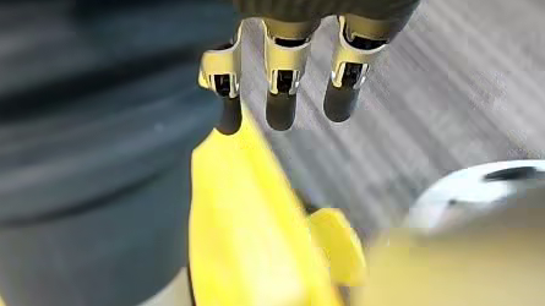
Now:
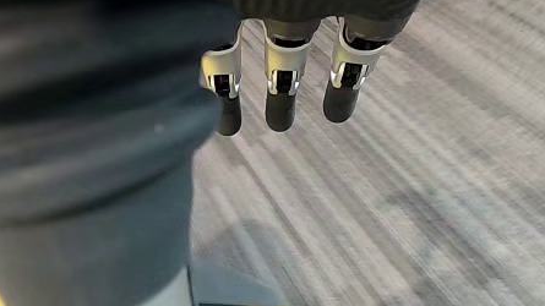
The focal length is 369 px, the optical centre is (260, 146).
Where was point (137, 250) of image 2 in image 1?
on the gripper
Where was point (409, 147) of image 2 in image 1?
[465, 56]
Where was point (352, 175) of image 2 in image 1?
[398, 84]
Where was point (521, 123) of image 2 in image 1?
out of view
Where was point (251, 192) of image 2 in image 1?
hidden
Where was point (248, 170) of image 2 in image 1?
hidden
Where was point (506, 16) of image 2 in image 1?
out of view
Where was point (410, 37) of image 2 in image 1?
out of view
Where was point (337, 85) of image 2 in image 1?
on the gripper
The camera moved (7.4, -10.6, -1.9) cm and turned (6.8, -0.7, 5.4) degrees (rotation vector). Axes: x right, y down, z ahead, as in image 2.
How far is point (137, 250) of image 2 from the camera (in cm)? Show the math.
Match in image 1: it moves with the camera, so can't triangulate
Depth ≈ 6.1 cm
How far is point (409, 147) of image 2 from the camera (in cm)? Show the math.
Match in image 1: (465, 56)
Lens distortion: small
Without the rotation = (465, 56) rotated by (-6.8, 0.7, -5.4) degrees = (459, 82)
Disparity in y = 82 − 147 = -65 px
Pixels from centre = 82 − 146 = -64 px
Depth = (focal length × move down − pixels from centre × move ahead) ÷ disparity = (369 × (-10.6) − (-64) × (-1.9)) ÷ (-65) = (-3911.4 − 121.6) ÷ (-65) = -4033 ÷ (-65) = 62.0 cm
